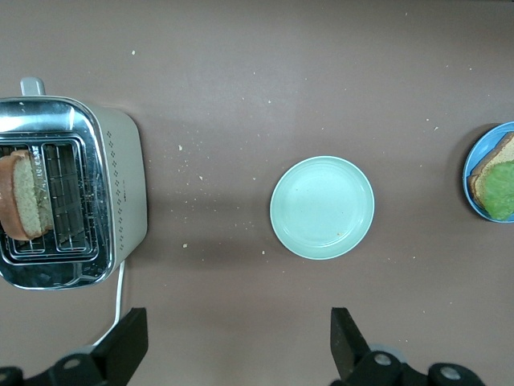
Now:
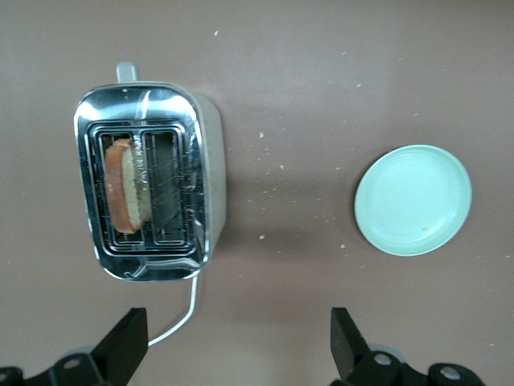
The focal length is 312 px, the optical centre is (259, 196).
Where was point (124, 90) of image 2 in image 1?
[21, 103]
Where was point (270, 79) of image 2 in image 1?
[186, 95]
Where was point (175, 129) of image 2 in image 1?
[74, 141]
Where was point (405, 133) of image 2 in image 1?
[315, 145]
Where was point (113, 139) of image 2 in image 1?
[15, 150]
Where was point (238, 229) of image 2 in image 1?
[162, 238]
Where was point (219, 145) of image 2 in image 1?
[135, 157]
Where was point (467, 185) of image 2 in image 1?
[371, 192]
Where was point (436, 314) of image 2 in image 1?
[355, 315]
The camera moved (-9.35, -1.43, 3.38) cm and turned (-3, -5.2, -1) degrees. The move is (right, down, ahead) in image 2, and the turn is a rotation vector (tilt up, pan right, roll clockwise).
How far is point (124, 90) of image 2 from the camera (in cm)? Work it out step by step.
Match in image 1: (21, 103)
Lens distortion: small
With the camera's turn undone = (21, 103) rotated by (3, 5.2, 1) degrees = (61, 88)
Disparity in x = 61 − 124 = -63 px
Pixels from centre = 61 − 259 = -198 px
Depth = (focal length × move right − pixels from centre × move ahead) ÷ disparity = (312 × (-9.35) − (-198) × 3.38) ÷ (-63) = (-2917.2 − (-669.24)) ÷ (-63) = -2247.96 ÷ (-63) = 35.7 cm
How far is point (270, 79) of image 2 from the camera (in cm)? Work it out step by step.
Match in image 1: (186, 95)
Lens distortion: small
With the camera's turn undone = (186, 95) rotated by (3, 5.2, 1) degrees = (216, 77)
Disparity in x = 216 − 270 = -54 px
Pixels from centre = 216 − 259 = -43 px
Depth = (focal length × move right − pixels from centre × move ahead) ÷ disparity = (312 × (-9.35) − (-43) × 3.38) ÷ (-54) = (-2917.2 − (-145.34)) ÷ (-54) = -2771.86 ÷ (-54) = 51.3 cm
